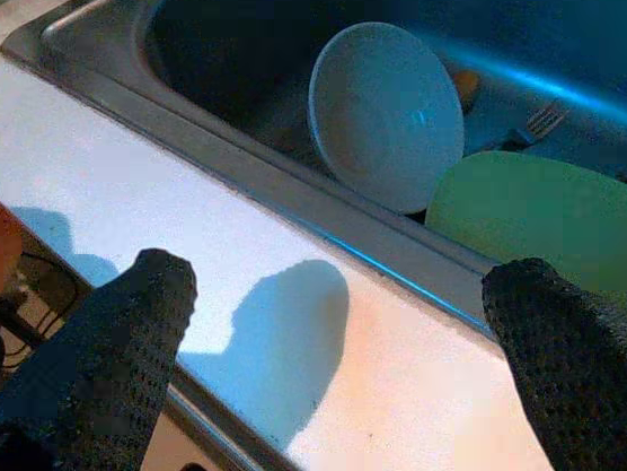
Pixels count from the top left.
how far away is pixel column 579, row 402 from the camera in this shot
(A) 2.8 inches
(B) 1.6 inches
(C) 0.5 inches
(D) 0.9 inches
A
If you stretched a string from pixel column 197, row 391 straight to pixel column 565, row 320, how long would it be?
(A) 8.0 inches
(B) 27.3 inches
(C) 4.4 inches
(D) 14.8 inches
C
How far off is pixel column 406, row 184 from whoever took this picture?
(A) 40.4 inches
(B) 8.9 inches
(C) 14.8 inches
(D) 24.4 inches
C
